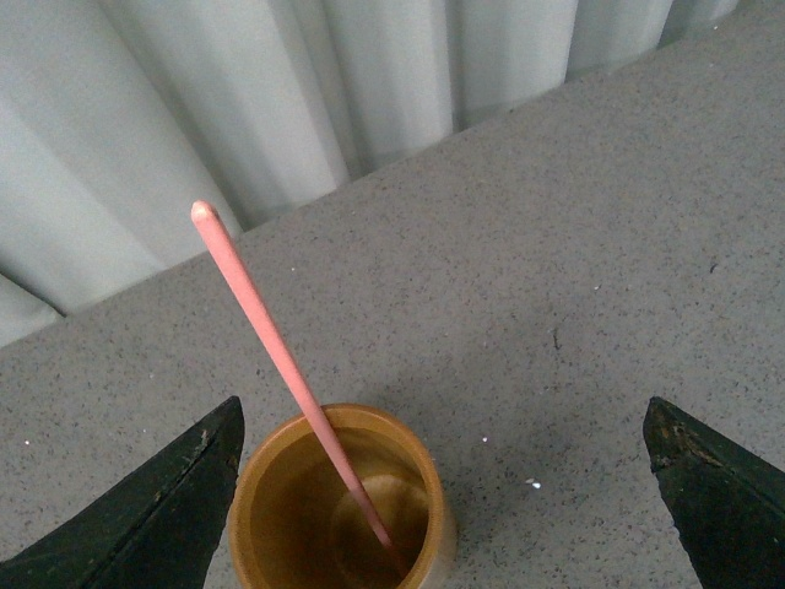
the cup at 285,546 vertical misalignment, end effector frame:
Down by 13 cm
remaining TCP advance to the salmon-pink chopstick at 205,217:
7 cm
offset from gripper axis to the salmon-pink chopstick at 205,217:
Left by 7 cm, up by 2 cm
the cup at 285,546 lateral side relative to the gripper:
Left
forward distance from the jaw tips along the gripper's axis to the cup at 285,546:
6 cm
